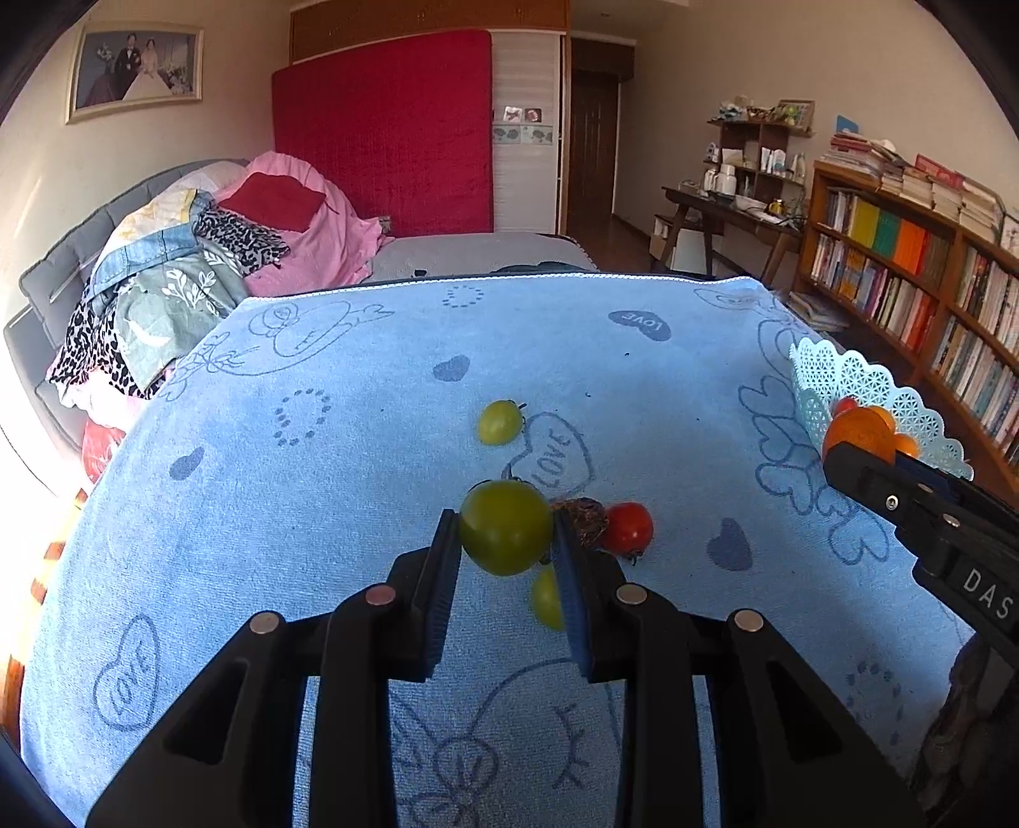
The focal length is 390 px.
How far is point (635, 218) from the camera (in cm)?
396.7
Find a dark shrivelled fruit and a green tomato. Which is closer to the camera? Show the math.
Dark shrivelled fruit: pixel (586, 520), depth ≈ 17.5 cm
Green tomato: pixel (505, 526), depth ≈ 10.8 cm
Compare the depths: 10.8 < 17.5
Answer: green tomato
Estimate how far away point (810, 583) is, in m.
0.165
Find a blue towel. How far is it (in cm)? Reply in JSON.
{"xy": [319, 510], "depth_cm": 20.9}
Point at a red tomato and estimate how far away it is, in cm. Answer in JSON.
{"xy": [629, 527], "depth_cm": 18.4}
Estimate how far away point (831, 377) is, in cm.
27.8
